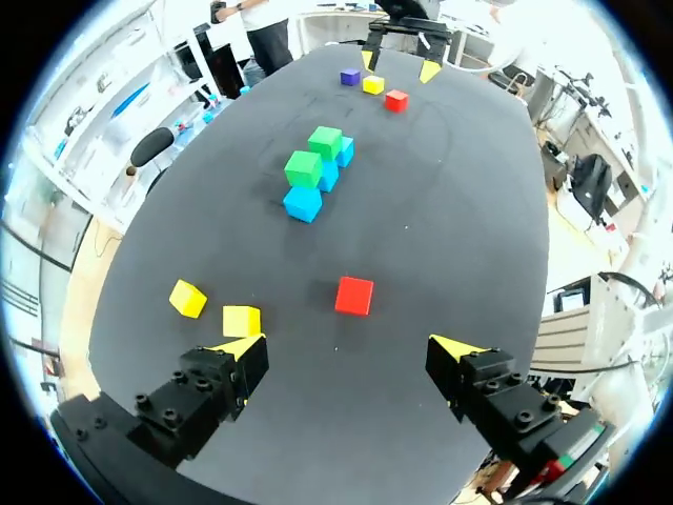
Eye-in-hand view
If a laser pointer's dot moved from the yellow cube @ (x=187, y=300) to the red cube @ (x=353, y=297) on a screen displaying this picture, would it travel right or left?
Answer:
right
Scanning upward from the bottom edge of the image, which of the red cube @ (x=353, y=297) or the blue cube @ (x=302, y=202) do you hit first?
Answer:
the red cube
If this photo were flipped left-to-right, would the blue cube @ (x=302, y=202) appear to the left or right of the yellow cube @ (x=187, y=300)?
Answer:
left
